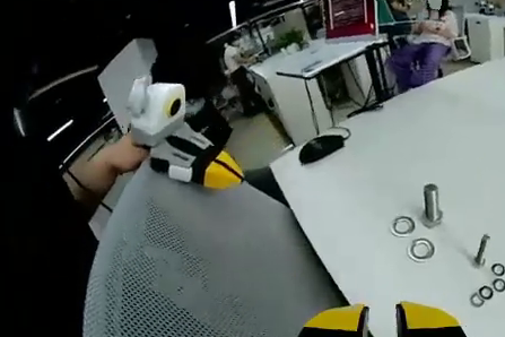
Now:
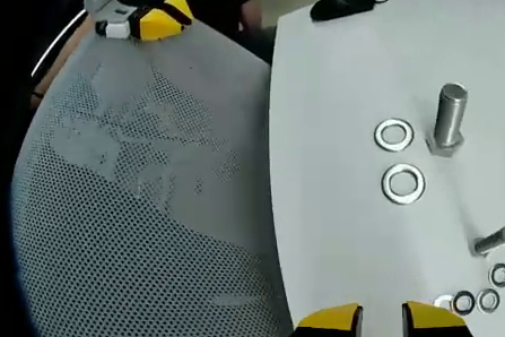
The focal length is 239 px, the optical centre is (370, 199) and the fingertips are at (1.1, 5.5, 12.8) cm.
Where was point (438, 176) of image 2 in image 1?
[438, 238]
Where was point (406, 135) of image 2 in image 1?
[409, 224]
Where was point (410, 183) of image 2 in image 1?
[425, 248]
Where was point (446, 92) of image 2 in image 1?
[427, 189]
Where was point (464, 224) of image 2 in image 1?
[465, 255]
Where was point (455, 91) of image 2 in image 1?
[431, 187]
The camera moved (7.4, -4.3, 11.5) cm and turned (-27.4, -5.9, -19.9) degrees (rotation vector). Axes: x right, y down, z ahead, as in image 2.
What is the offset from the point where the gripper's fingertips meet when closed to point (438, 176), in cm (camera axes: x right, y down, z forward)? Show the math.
Same point in image 1: (438, 238)
Lens distortion: small
Without the rotation = (438, 238) rotated by (27.4, 5.9, 19.9) degrees = (469, 150)
Shift in x = 469 − 438 = 31 px
Pixels from centre = 469 − 370 = 99 px
Depth = (focal length × move right − pixels from centre × move ahead) ÷ shift = (239 × 7.4 − 99 × 11.5) ÷ 31 = (1768.6 − 1138.5) ÷ 31 = 630.1 ÷ 31 = 20.3 cm
Right of the camera ≈ 6.0 cm
Down from the camera ≈ -2.0 cm
From the fingertips = (right, down, depth) − fingertips = (6.0, -2.0, 20.3) − (1.1, 5.5, 12.8) = (4.9, -7.5, 7.5) cm
Would closing now pinch that exact spot? no
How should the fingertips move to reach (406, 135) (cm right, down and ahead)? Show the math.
Same point in image 1: (409, 224)
Lens distortion: small
Without the rotation = (409, 224) rotated by (27.4, 5.9, 19.9) degrees = (447, 125)
Shift in x = 447 − 406 = 41 px
Pixels from centre = 447 − 370 = 77 px
Depth = (focal length × move right − pixels from centre × move ahead) ÷ shift = (239 × 7.4 − 77 × 11.5) ÷ 41 = (1768.6 − 885.5) ÷ 41 = 883.1 ÷ 41 = 21.5 cm
Right of the camera ≈ 3.3 cm
Down from the camera ≈ -6.0 cm
From the fingertips = (right, down, depth) − fingertips = (3.3, -6.0, 21.5) − (1.1, 5.5, 12.8) = (2.2, -11.5, 8.7) cm
Would closing now pinch that exact spot? no
